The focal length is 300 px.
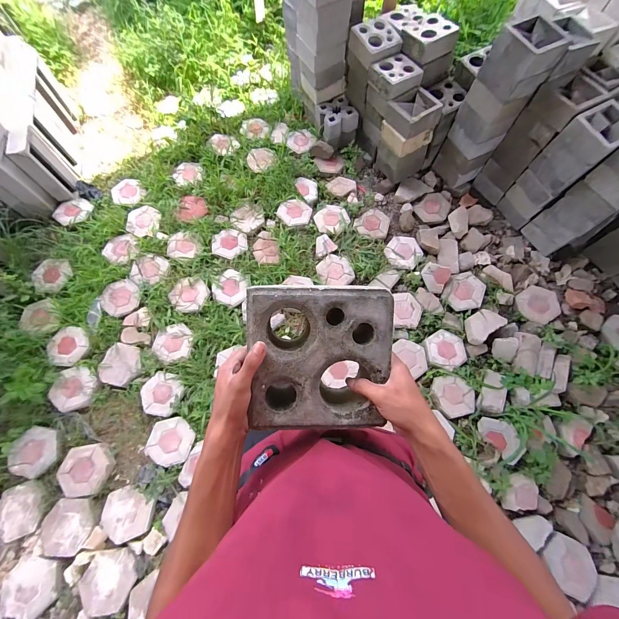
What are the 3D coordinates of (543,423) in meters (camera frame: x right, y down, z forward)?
(1.057, 0.517, 1.337)

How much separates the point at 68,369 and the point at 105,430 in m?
0.34

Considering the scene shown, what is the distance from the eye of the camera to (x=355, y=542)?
224 millimetres

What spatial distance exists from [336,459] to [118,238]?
1797 millimetres

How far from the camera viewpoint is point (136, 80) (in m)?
1.98

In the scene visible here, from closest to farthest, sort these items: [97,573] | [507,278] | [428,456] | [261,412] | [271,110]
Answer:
1. [428,456]
2. [261,412]
3. [97,573]
4. [507,278]
5. [271,110]

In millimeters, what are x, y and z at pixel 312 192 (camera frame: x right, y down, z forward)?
(18, -728, 1834)

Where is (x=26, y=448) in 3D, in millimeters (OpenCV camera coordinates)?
(-1241, 610, 1298)

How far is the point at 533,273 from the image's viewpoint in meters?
1.62

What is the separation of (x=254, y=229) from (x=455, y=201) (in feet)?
3.96

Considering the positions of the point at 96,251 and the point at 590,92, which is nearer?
the point at 590,92

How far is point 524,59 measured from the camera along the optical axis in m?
1.15

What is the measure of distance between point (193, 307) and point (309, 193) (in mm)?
974

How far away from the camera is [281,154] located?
1874mm

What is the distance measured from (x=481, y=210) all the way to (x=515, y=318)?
63.2cm

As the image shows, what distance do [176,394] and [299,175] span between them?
1461 mm

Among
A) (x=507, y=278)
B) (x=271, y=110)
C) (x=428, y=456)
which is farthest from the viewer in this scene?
(x=271, y=110)

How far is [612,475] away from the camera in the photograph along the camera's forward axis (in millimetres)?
1351

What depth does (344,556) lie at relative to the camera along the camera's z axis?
0.21 meters

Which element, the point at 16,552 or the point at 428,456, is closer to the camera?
the point at 428,456

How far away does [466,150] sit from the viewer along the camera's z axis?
154.1 cm

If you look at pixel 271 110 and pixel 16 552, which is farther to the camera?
pixel 271 110

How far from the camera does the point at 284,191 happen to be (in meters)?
1.79
